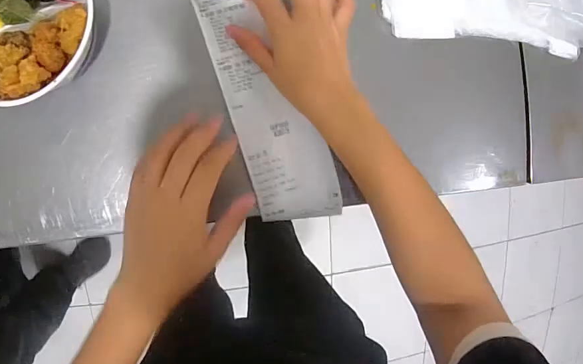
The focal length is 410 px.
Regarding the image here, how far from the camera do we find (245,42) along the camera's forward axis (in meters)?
0.35

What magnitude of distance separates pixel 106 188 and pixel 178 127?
0.324 feet

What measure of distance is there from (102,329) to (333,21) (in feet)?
1.03

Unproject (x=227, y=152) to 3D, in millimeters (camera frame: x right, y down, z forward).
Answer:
(-49, -23, 314)

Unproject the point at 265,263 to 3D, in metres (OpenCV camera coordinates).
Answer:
(-0.051, 0.164, 0.817)

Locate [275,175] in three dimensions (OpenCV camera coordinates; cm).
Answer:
(-1.4, -0.6, 37.0)

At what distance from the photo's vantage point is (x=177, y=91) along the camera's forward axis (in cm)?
35.2

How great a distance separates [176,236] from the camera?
0.28m

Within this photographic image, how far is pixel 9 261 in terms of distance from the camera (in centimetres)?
99.3

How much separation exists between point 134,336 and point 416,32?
38.0 centimetres

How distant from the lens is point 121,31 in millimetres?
330

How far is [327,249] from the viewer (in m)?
1.33

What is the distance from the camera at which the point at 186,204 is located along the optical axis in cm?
28.6

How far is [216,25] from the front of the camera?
350 mm

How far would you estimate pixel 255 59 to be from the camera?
1.139 feet
